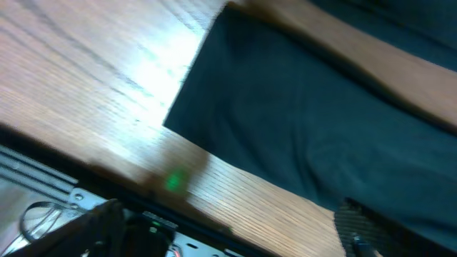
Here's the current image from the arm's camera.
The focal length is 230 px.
In the gripper's forward direction, the gap from the tips to the black garment at column 278, row 111 measures 128 millimetres.
Relative to the jaws, the side-to-side position of the black garment at column 278, row 111 is 45 millimetres right.
